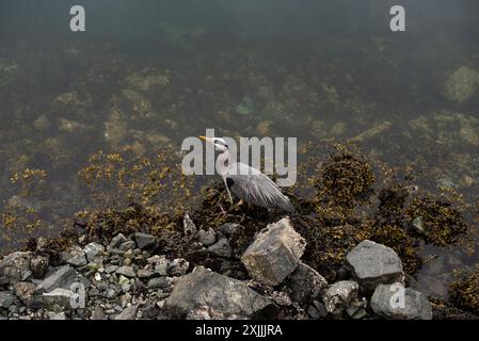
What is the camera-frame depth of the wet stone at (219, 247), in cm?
614.1
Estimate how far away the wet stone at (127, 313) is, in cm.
511.3
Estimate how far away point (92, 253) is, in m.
6.02
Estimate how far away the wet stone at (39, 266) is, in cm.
568.8
